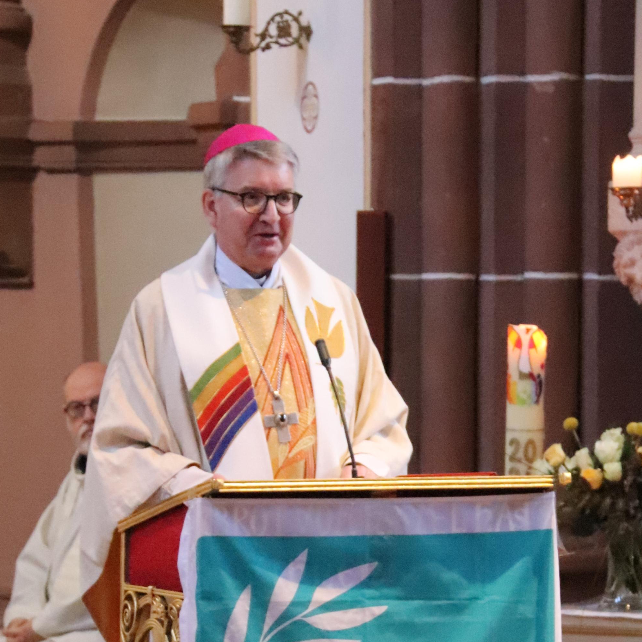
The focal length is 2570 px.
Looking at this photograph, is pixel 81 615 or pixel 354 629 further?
pixel 81 615

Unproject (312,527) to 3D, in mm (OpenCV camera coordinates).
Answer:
(-16, 379, 4734)

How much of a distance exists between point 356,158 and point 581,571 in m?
2.56

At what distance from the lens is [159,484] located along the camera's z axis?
5.60m

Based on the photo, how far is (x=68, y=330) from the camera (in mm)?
12562

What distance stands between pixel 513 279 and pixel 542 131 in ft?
1.73

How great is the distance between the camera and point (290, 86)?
1014cm

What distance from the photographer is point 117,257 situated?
12.8m

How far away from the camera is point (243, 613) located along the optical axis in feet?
15.4

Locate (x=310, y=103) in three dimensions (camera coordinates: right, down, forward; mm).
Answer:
(-40, -831, 9828)

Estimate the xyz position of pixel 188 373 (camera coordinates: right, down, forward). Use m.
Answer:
(-0.32, 0.12, 6.13)

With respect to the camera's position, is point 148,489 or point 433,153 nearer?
point 148,489

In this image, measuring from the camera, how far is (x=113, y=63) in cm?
1266

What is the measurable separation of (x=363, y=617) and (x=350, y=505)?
0.68 feet

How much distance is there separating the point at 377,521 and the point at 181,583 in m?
0.41

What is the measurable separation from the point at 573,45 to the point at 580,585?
225 cm

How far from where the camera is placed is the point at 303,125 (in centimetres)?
990

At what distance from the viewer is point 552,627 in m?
4.87

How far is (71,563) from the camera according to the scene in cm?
758

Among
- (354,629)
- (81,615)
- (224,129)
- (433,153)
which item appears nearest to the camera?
(354,629)

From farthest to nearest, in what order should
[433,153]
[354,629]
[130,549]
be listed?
[433,153] → [130,549] → [354,629]

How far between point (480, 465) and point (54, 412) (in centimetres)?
421
